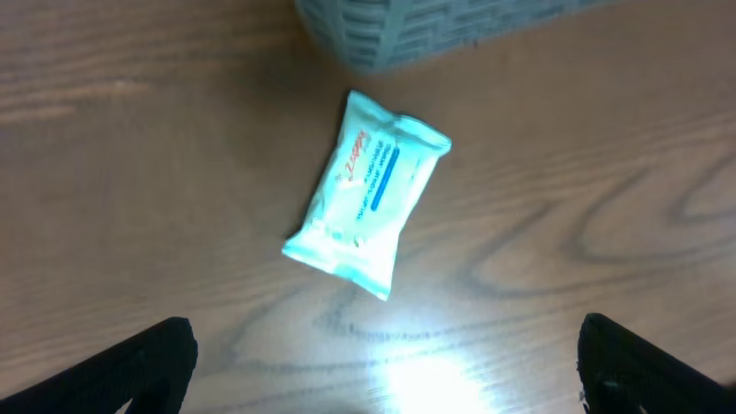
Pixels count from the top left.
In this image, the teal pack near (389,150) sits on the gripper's right.
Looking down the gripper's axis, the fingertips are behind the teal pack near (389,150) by 196 mm.
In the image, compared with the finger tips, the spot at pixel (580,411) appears lower.
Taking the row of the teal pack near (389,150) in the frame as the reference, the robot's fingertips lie below it.
